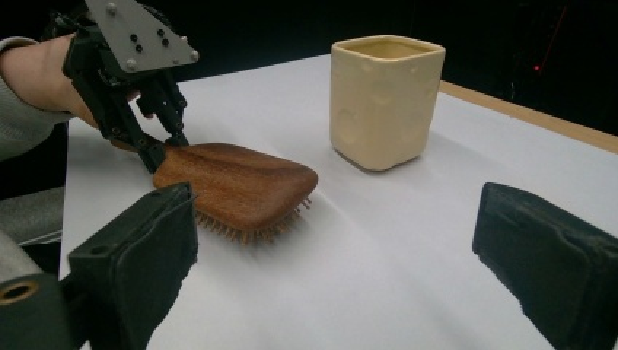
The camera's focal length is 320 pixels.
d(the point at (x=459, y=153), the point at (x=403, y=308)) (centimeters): 20.8
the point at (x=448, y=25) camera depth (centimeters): 147.1
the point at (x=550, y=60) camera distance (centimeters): 169.5
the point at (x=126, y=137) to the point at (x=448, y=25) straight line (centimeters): 159.3
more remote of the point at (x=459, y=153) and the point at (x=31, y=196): point at (x=31, y=196)
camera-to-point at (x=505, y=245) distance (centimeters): 8.2
